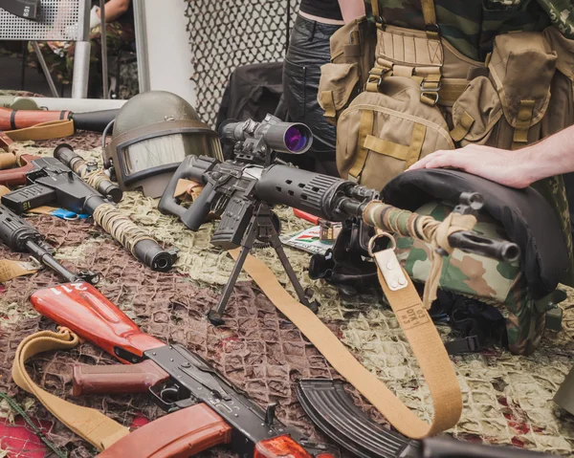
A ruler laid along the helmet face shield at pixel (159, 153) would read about 0.24 m.
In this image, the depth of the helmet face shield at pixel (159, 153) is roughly 2.14 m.
